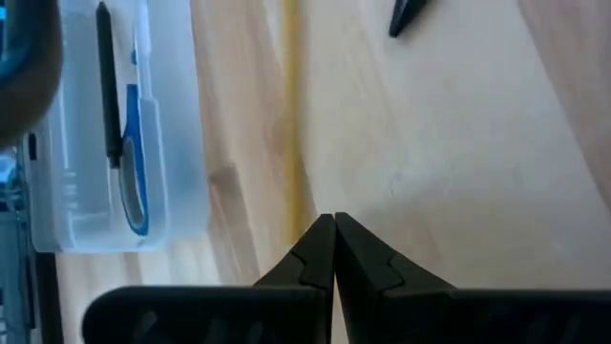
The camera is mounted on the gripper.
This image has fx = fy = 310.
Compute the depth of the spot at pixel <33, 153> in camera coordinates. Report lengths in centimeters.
32
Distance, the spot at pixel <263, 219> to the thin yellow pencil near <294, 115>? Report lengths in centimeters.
5
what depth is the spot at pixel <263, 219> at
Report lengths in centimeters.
15
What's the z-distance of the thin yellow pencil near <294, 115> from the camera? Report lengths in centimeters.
14
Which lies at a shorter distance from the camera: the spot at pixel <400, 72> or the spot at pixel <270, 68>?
spot at pixel <400, 72>
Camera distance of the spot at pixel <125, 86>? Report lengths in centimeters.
22
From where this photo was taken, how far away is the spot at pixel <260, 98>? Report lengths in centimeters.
15
